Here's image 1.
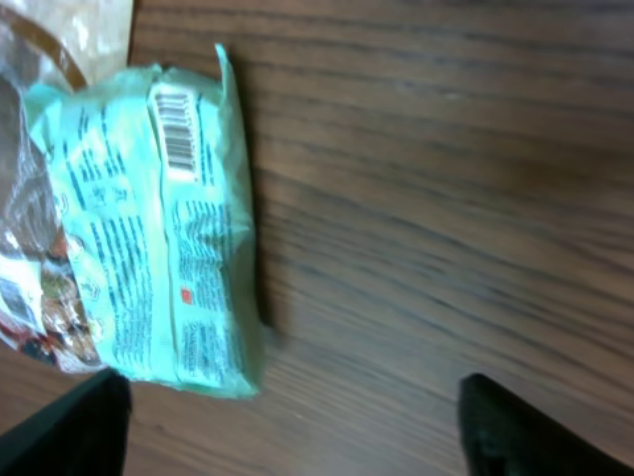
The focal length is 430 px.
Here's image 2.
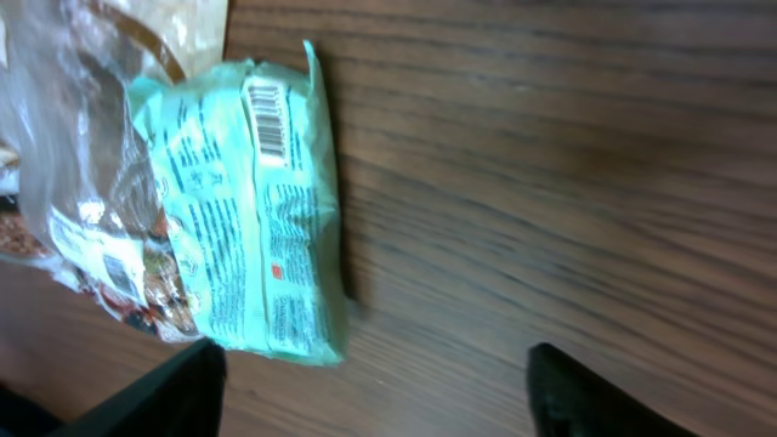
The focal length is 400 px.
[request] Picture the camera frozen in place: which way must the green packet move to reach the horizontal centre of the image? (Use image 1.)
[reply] right
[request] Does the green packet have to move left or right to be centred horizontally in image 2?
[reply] right
